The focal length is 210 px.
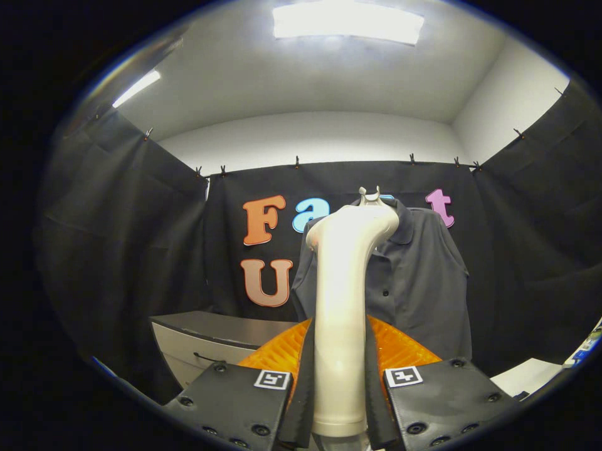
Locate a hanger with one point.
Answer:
(370, 198)

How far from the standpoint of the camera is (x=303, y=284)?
1.649 ft

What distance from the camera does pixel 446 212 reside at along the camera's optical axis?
3.677 ft

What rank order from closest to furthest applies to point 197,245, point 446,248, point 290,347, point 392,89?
point 290,347 → point 446,248 → point 197,245 → point 392,89

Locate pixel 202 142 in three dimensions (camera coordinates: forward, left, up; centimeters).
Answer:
(245.5, 145.7, 133.4)

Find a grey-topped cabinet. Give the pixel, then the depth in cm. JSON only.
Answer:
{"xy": [214, 338], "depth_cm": 50.4}

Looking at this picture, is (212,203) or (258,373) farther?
(212,203)

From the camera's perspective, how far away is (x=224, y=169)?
5.115ft

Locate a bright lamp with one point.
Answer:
(346, 21)

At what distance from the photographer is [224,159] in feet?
7.435

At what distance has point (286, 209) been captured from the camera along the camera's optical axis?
130.6 cm

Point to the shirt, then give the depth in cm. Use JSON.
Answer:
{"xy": [427, 275], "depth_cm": 44.0}

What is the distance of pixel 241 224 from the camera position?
1325mm

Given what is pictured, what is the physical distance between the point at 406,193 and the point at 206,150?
246.4cm

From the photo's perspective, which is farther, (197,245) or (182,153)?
(182,153)

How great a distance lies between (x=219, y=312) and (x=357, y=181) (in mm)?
1380

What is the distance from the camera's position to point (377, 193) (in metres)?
0.614

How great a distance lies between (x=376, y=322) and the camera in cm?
11.2

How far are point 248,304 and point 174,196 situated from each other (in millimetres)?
912

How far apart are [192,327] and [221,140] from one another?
259.4 centimetres

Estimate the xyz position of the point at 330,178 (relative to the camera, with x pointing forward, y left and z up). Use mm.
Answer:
(1357, -190, 367)
